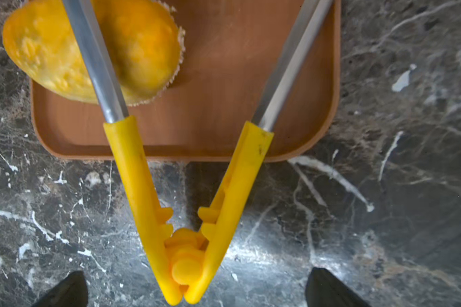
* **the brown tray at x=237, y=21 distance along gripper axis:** 10.4 centimeters
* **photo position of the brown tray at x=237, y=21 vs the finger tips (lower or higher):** higher
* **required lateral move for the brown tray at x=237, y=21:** right
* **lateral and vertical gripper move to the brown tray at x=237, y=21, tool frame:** right: 2.3 centimeters, then up: 9.2 centimeters
